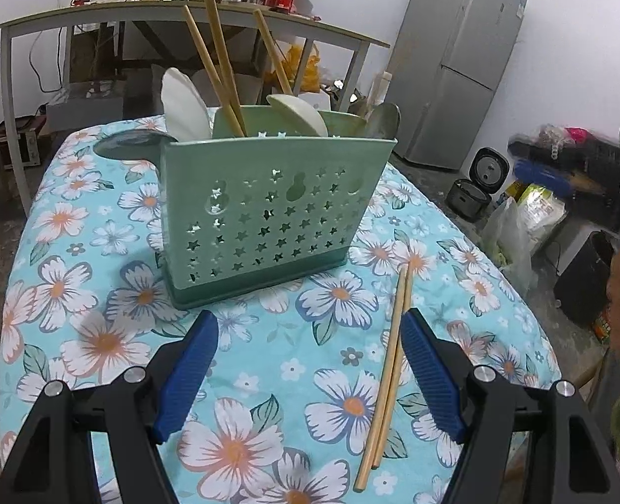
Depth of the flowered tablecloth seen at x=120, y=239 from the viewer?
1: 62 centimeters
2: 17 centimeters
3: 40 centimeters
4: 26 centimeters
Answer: 4
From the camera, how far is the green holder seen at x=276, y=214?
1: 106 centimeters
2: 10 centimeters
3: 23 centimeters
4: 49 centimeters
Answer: 3
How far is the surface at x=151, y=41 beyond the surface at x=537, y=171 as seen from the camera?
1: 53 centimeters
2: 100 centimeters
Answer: 2
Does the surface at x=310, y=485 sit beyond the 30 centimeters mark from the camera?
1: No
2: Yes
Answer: 1
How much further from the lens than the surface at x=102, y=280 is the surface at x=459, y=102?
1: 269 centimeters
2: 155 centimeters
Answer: 2
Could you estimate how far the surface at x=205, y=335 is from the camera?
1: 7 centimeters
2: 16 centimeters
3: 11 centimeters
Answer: 3
